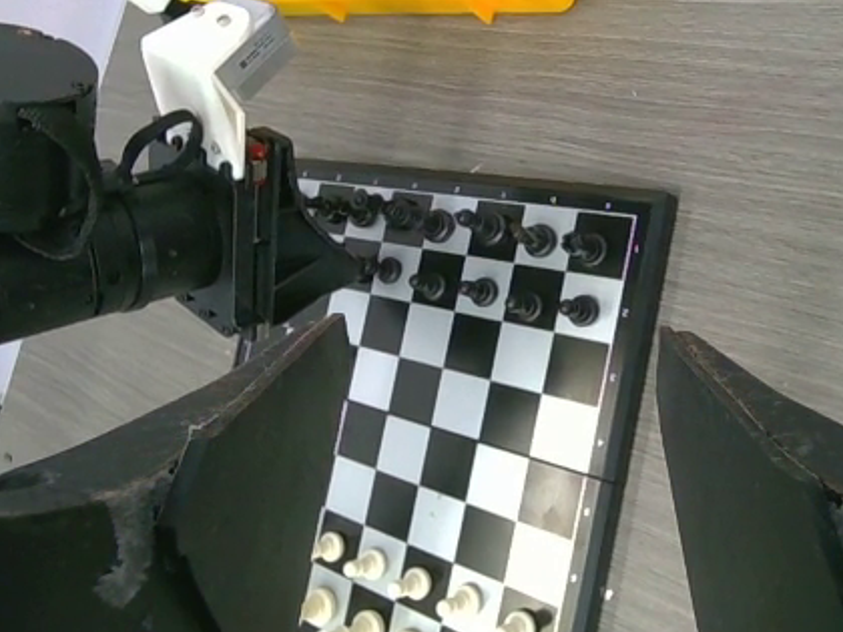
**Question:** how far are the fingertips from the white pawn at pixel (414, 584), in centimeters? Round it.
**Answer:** about 31 centimeters

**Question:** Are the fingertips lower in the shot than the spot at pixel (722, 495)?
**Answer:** no

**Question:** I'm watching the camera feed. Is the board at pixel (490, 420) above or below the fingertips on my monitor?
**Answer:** below

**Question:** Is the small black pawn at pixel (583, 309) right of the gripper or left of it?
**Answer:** right

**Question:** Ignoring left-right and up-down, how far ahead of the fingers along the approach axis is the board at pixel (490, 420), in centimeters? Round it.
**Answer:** about 11 centimeters

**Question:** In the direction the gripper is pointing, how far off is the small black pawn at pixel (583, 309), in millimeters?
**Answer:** about 141 millimeters

